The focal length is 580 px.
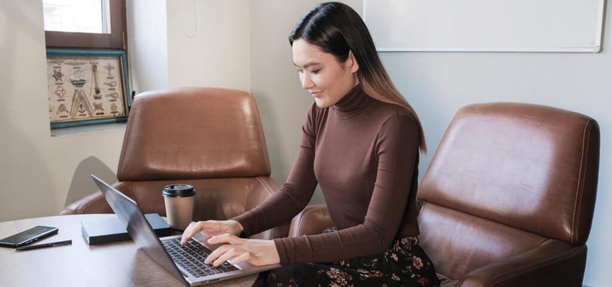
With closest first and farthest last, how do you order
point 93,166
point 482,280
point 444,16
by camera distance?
point 482,280
point 444,16
point 93,166

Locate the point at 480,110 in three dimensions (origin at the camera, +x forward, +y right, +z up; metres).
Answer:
(1.81, 0.54, 0.10)

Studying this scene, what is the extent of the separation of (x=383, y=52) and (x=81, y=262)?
5.24ft

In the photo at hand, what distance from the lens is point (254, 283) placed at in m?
1.18

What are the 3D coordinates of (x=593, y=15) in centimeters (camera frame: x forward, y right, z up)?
(186, 92, 41)

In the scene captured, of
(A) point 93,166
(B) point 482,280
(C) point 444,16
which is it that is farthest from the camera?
(A) point 93,166

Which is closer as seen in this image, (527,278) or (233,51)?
(527,278)

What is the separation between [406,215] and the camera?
150 centimetres

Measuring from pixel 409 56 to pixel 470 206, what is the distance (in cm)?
86

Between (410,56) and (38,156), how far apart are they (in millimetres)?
1602

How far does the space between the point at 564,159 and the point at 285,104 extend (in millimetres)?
1654

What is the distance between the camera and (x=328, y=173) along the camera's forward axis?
161cm

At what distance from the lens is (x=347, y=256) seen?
1.35 m

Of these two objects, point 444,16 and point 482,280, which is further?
point 444,16

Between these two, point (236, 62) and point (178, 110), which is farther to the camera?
point (236, 62)

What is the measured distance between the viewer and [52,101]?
2.66 meters

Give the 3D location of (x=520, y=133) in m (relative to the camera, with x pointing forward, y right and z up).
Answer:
(1.66, 0.61, 0.03)

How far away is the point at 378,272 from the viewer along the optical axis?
139cm

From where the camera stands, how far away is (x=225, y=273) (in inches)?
46.0

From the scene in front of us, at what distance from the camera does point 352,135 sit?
1.57 m

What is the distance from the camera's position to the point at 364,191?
60.2 inches

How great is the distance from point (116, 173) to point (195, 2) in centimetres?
93

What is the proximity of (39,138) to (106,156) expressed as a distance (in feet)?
1.15
